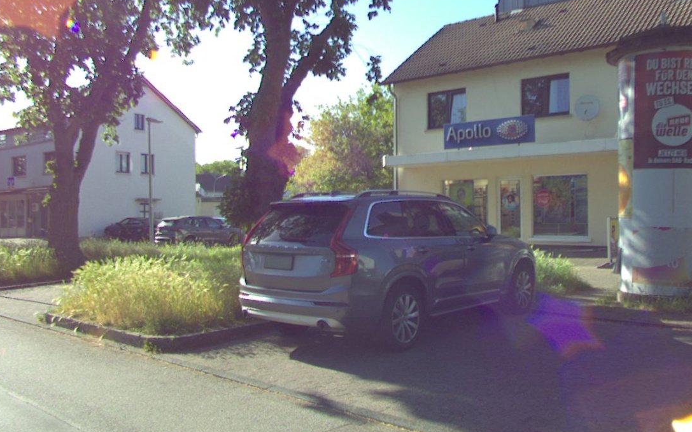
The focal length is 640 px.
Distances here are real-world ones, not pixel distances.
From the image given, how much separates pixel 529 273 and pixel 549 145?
9.85 meters

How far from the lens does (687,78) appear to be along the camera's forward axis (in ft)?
30.0

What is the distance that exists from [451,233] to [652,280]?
3.66 meters

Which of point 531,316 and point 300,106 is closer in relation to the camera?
point 531,316

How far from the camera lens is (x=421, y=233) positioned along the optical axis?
7385 mm

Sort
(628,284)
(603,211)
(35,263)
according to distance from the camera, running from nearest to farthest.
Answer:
1. (628,284)
2. (35,263)
3. (603,211)

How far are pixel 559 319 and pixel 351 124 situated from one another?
4195 centimetres

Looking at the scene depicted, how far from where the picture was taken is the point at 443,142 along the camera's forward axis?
20.5m

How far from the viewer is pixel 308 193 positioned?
7.32 m

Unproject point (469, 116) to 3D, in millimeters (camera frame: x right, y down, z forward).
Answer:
(4197, -3293, 21504)

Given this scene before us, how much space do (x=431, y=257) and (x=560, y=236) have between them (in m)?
13.4

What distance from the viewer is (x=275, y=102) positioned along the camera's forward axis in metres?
9.61

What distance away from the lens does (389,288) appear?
22.0 ft

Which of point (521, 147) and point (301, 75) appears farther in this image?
point (521, 147)

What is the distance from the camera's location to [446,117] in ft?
73.0

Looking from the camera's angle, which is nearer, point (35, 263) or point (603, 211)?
point (35, 263)

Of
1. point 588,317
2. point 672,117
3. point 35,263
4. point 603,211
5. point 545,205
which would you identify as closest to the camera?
point 588,317

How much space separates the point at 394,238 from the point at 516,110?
48.5ft

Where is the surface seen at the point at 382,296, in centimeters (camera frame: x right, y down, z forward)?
(38, 80, 656)

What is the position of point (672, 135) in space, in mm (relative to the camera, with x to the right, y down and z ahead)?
(4761, -1146, 9202)

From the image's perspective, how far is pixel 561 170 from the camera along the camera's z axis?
1962 centimetres

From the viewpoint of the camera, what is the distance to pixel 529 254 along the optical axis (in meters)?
9.36

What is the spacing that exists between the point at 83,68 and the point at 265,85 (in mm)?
7544
